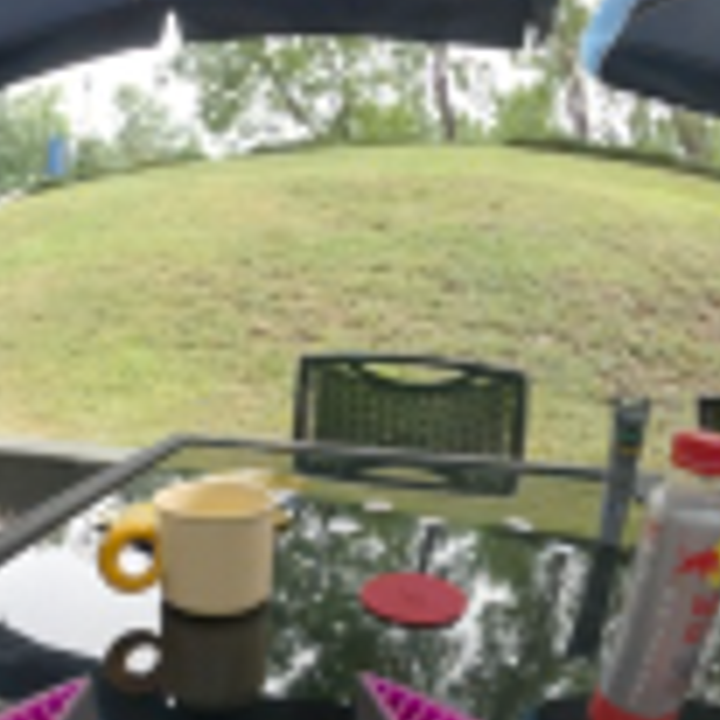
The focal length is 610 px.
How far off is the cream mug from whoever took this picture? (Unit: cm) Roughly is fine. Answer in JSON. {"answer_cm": 40}
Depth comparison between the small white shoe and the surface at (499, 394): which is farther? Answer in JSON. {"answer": null}
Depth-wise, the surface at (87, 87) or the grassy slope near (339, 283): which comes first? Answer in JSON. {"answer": "grassy slope near (339, 283)"}
